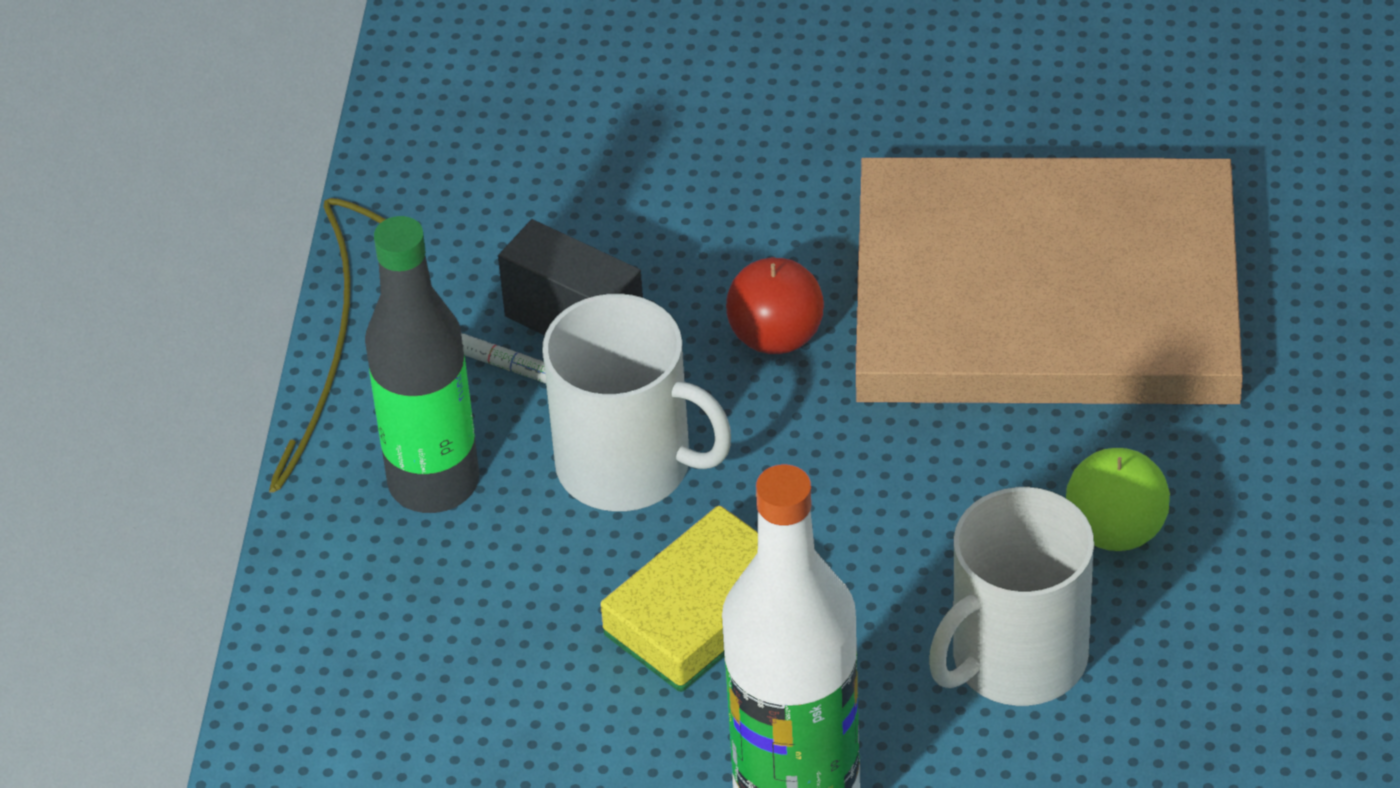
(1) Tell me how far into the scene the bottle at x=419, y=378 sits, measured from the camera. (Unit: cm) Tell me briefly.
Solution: About 260 centimetres.
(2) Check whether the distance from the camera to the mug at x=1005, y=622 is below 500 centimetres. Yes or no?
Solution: Yes
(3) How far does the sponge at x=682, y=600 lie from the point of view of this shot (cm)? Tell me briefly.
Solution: Roughly 260 centimetres.
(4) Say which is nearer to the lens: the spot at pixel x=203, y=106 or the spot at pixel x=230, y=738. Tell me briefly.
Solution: The spot at pixel x=230, y=738 sits closer.
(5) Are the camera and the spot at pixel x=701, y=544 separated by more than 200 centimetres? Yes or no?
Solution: Yes
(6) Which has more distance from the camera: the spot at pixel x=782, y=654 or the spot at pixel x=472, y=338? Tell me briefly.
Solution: That would be the spot at pixel x=472, y=338.
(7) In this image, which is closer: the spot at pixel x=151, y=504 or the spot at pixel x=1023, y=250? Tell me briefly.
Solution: That would be the spot at pixel x=1023, y=250.
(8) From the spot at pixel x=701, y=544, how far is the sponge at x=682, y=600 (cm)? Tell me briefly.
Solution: About 5 centimetres.
